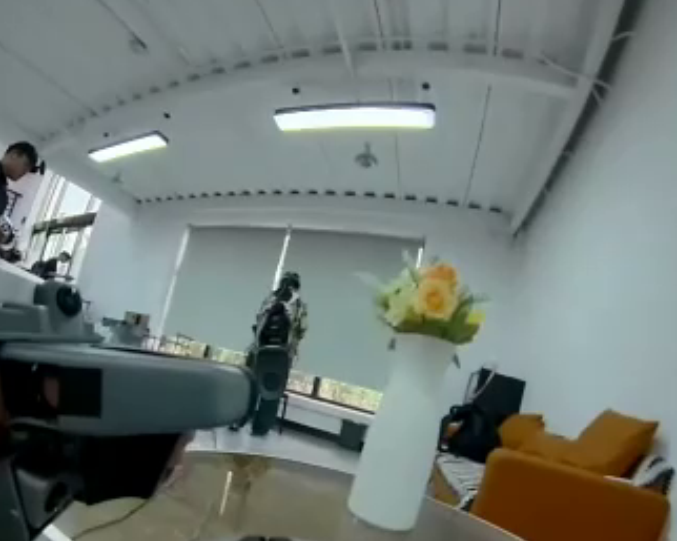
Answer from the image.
The camera is separated from the spot at (358, 95) by 2.77 meters.
The distance between the lens and the spot at (486, 161) is 3.16 meters.
Of the spot at (40, 133) and the spot at (122, 289), the more remote from the camera is the spot at (122, 289).
Relative to the camera, the spot at (265, 179) sits at a depth of 4.22 meters.
The straight-line distance between the spot at (358, 95) and the spot at (488, 129) is 1.12 meters.
The camera sees the spot at (488, 129) at a depth of 2.79 meters.
